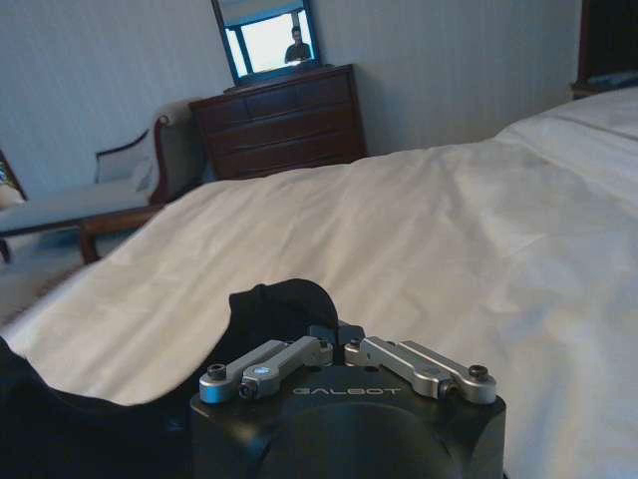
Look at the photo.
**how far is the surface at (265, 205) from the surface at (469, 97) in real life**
Approximately 2.51 m.

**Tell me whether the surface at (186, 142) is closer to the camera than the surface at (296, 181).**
No.

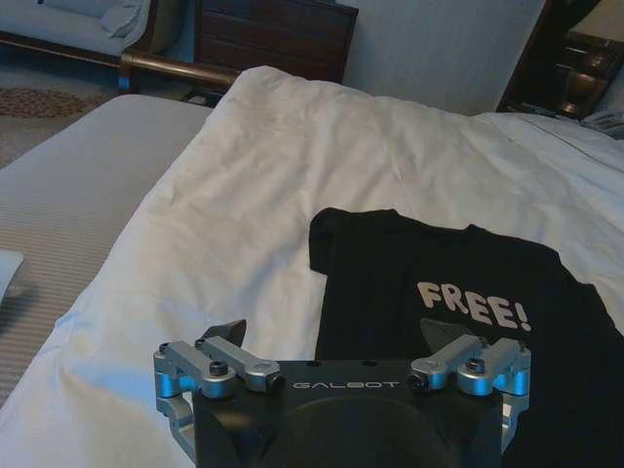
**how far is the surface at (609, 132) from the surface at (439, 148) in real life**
Approximately 1.52 m.

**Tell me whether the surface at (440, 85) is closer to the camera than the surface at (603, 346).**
No.

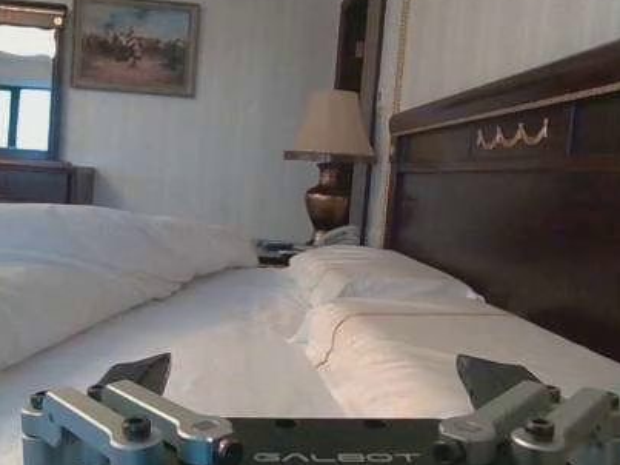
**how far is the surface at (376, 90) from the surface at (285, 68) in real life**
Approximately 1.25 m.

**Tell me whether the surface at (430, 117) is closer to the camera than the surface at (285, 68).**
Yes.

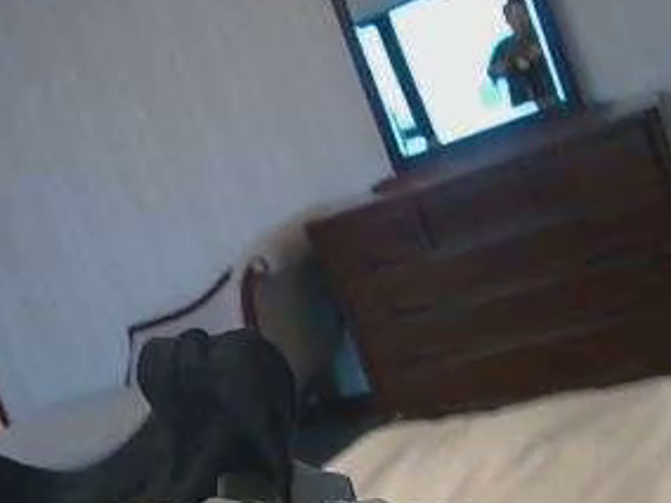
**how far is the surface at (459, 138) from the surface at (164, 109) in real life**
Approximately 1.22 m.

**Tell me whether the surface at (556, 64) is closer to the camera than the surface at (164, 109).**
Yes.

